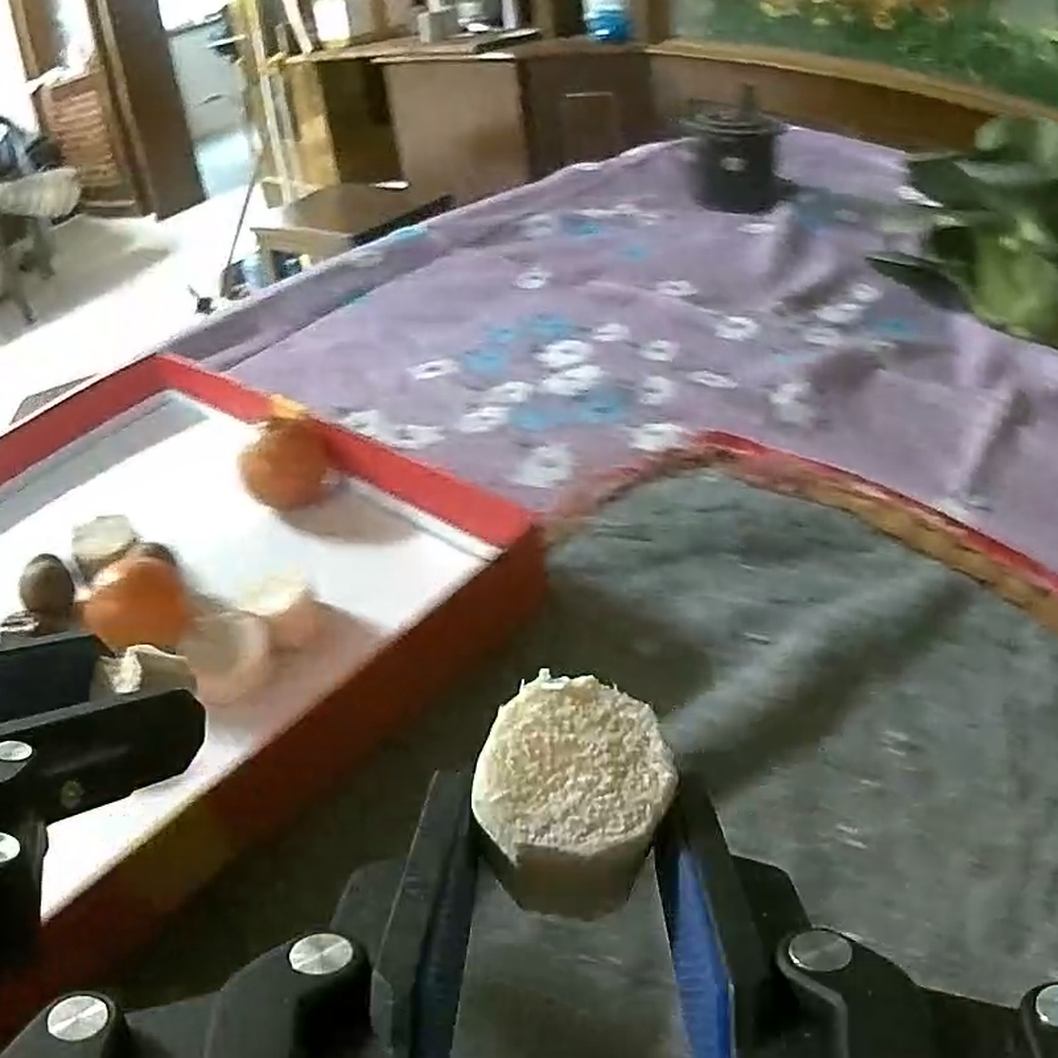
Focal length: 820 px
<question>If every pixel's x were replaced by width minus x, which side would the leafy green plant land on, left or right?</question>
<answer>Left.</answer>
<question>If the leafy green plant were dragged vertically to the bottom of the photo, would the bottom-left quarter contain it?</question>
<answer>No.</answer>
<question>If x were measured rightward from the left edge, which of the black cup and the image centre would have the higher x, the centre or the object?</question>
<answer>The object.</answer>
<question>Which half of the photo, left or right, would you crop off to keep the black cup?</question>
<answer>Left.</answer>
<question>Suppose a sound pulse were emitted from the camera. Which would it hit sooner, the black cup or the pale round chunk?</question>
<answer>The pale round chunk.</answer>
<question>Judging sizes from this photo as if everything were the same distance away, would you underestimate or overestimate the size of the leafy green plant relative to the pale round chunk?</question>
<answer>Underestimate.</answer>
